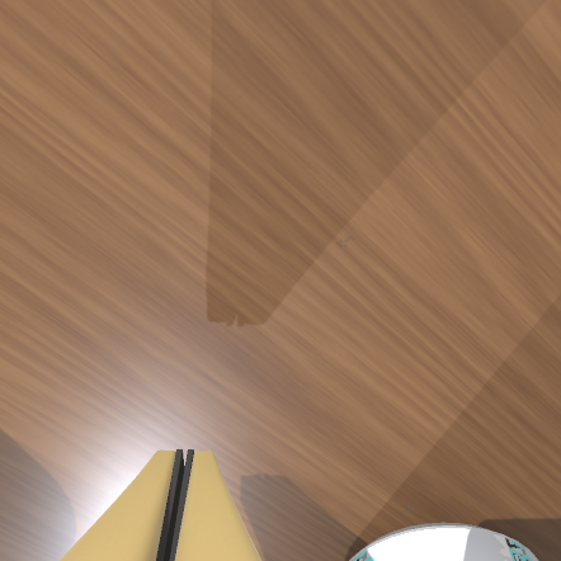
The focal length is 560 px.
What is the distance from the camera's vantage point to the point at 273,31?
103mm

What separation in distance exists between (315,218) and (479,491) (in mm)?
99

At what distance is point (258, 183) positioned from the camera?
0.117m

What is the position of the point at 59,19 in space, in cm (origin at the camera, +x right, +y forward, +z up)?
(-4.0, 10.2, 4.7)

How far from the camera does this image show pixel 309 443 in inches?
6.05

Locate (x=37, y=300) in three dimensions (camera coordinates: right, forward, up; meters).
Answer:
(-0.058, 0.132, -0.005)

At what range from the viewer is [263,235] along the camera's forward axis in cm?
12.3

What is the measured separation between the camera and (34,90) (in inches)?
4.25

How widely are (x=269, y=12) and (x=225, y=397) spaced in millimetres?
91

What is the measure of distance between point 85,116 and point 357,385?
0.293ft

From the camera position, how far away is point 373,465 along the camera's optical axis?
157 millimetres

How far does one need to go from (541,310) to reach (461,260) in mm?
24

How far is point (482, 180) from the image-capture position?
116 mm

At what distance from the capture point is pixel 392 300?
130 millimetres

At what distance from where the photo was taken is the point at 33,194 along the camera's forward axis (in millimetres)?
118

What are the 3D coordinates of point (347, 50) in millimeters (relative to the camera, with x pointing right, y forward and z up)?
(12, 104, 42)
